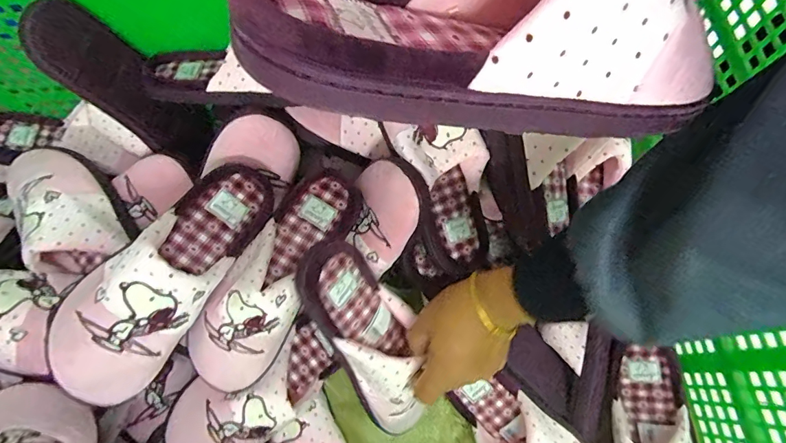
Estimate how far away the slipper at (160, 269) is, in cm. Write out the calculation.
Edges: (236, 163), (69, 394)
Physical size parallel to the image plane ≈ 25.3 cm
Apparent size = √((236 − 69)² + (394 − 163)²) = 285 px
Focal length ≈ 440 px
Distance from the camera = focal length × physical size / apparent size = 440 × 25.3 / 285 = 39.1 cm
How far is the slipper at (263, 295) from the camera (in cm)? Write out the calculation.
Edges: (335, 171), (209, 383)
Physical size parallel to the image plane ≈ 24.9 cm
Apparent size = √((335 − 209)² + (383 − 171)²) = 247 px
Distance from the camera = focal length × physical size / apparent size = 440 × 24.9 / 247 = 44.4 cm
